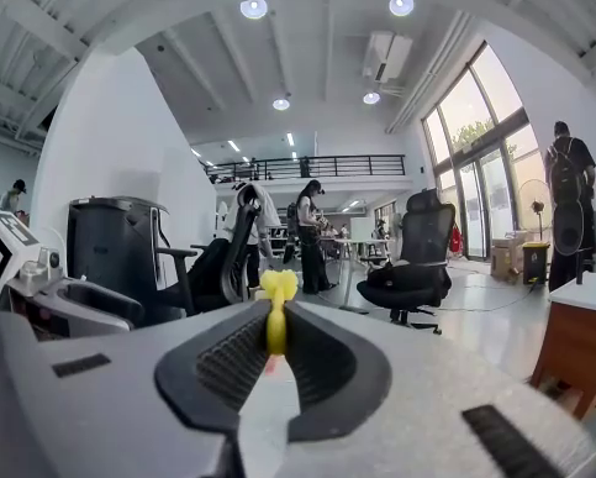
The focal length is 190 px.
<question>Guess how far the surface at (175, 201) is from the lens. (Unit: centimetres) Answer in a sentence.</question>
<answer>The surface at (175, 201) has a depth from the camera of 222.5 cm.</answer>
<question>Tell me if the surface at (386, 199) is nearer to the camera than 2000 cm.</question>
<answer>yes</answer>
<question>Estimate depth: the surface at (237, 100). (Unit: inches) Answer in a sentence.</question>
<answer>The surface at (237, 100) sits 208.7 in from the camera.</answer>
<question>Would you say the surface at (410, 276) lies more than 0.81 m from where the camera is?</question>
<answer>yes</answer>
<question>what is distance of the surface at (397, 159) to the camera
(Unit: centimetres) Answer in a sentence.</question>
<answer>The surface at (397, 159) appears at a camera distance of 598.1 cm.</answer>
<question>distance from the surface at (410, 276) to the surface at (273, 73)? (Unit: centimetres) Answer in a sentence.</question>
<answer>From the surface at (410, 276) to the surface at (273, 73) it is 649.0 cm.</answer>
